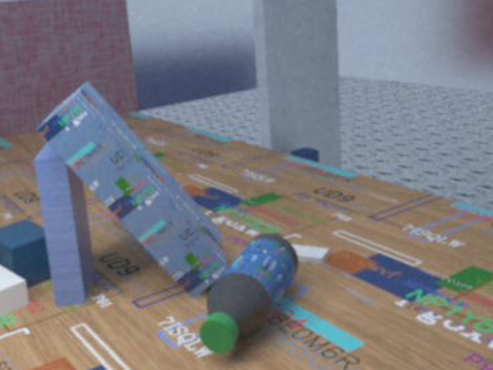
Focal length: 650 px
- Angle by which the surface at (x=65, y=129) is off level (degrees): 90
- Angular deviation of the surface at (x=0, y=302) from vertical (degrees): 0
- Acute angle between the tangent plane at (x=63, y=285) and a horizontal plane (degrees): 90
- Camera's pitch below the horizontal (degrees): 18
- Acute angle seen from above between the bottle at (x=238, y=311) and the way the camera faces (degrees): 21
